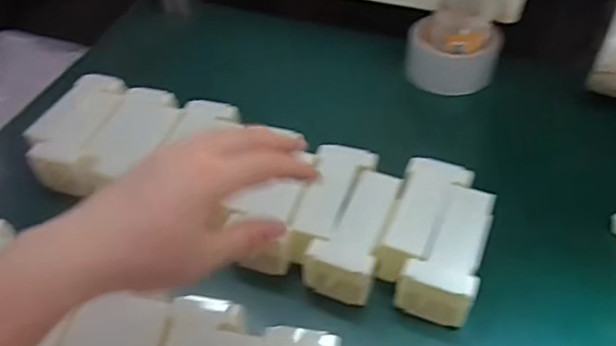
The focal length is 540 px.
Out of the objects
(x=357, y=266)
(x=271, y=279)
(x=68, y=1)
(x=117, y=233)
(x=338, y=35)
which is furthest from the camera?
(x=68, y=1)

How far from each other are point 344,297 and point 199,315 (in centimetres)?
12.7

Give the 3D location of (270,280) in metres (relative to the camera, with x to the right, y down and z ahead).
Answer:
(-0.034, 0.095, 0.464)

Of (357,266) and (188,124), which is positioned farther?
(188,124)

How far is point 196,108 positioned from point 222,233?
0.298 metres

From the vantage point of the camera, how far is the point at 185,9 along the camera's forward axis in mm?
777

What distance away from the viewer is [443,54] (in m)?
0.628

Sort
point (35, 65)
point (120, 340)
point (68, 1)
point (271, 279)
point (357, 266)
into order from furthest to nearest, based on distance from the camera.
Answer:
point (68, 1) > point (35, 65) > point (271, 279) > point (357, 266) > point (120, 340)

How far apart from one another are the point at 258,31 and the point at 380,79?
19.1 cm

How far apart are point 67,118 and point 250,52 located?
1.090ft

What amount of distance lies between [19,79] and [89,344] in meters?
0.732

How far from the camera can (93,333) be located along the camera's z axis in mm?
380

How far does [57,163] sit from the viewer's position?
0.516m

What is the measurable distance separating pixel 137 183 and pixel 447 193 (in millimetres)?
277

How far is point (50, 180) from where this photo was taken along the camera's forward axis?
1.714 feet

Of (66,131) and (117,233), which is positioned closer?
(117,233)

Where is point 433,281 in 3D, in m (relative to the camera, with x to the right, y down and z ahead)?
(0.093, 0.082, 0.404)

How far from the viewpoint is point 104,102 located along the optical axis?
566mm

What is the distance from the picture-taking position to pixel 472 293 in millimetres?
401

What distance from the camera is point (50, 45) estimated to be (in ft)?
3.204

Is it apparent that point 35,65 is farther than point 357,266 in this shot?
Yes

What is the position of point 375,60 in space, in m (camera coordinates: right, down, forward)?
(0.090, -0.153, 0.765)

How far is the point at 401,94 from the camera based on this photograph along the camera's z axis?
2.491 ft
